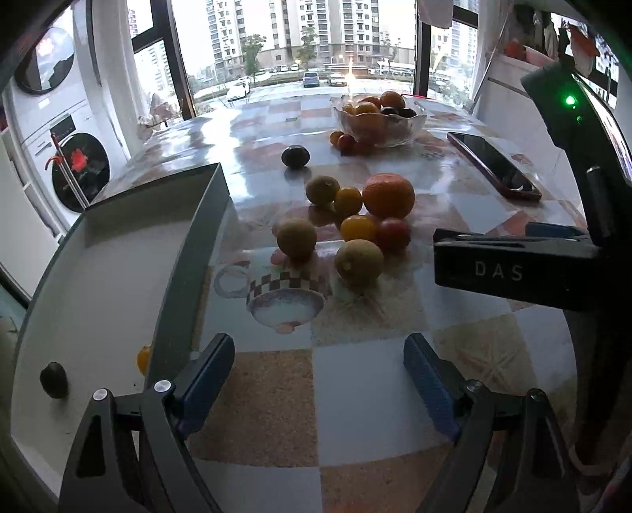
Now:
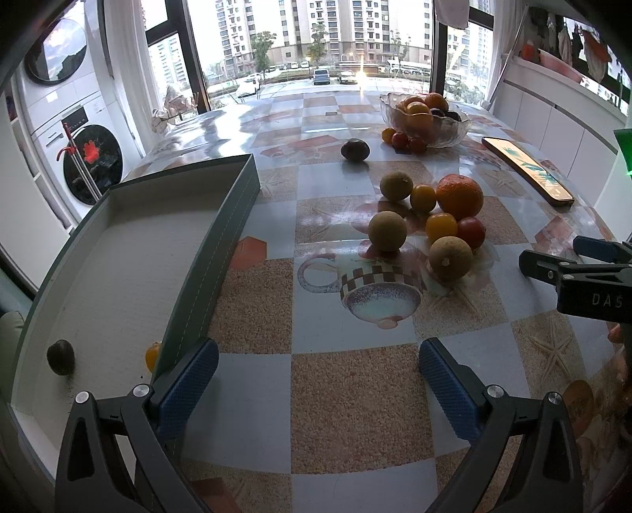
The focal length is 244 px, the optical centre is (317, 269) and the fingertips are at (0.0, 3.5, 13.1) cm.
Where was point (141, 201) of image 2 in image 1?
[117, 219]
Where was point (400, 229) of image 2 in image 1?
[306, 234]
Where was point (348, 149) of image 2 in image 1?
[287, 156]
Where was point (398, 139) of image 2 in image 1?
[344, 142]
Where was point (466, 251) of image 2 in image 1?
[370, 254]
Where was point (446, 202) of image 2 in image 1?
[370, 203]
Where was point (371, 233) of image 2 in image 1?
[279, 240]
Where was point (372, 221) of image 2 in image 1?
[280, 228]
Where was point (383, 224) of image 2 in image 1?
[287, 230]
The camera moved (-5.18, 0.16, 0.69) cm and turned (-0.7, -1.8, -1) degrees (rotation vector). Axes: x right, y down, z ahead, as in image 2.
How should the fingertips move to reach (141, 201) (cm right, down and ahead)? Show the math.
Same point in image 1: (117, 219)
Lens distortion: too large to triangulate
Estimated depth ≈ 21.8 cm
Right of the camera ≈ -20.1 cm
Down from the camera ≈ -7.8 cm
Offset = (right, down, depth) - fingertips = (-20.1, -7.8, 21.8) - (0.0, 3.5, 13.1) = (-20.1, -11.3, 8.7) cm
If I closed now, would that point be between the fingertips? no
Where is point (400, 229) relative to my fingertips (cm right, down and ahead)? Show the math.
Same point in image 1: (306, 234)
Lens distortion: small
Without the rotation = (306, 234) rotated by (0.7, 1.8, 1) degrees = (314, 231)
Shift in x = 314 - 400 = -86 px
Pixels from centre = 314 - 317 = -3 px
Depth = (focal length · move right - pixels from centre · move ahead) / shift = (244 · (-5.18) - (-3) · 0.69) / (-86) = (-1263.92 - (-2.07)) / (-86) = -1261.85 / (-86) = 14.7 cm
Right of the camera ≈ 5.2 cm
Down from the camera ≈ -2.6 cm
Offset = (right, down, depth) - fingertips = (5.2, -2.6, 14.7) - (0.0, 3.5, 13.1) = (5.2, -6.1, 1.6) cm
If I closed now, would that point be between the fingertips? no
